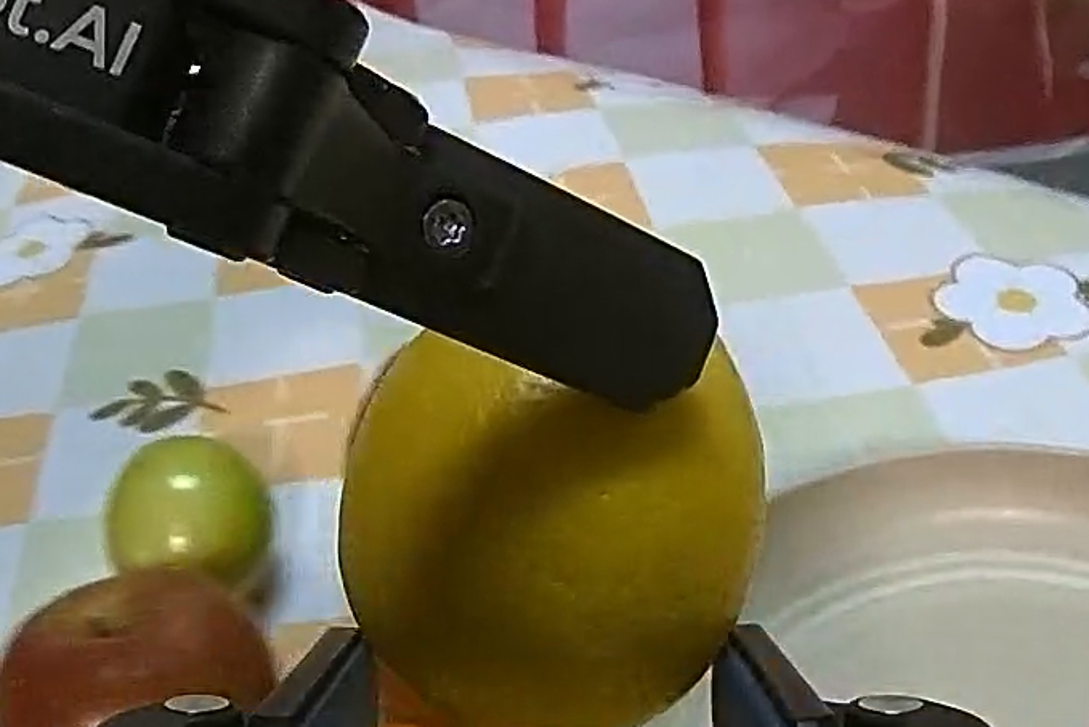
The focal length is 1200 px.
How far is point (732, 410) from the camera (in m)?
0.13
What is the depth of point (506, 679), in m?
0.13
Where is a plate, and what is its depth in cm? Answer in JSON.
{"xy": [1041, 589], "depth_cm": 27.4}
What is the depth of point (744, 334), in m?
0.38
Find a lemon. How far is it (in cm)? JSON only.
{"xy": [550, 552], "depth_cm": 12.5}
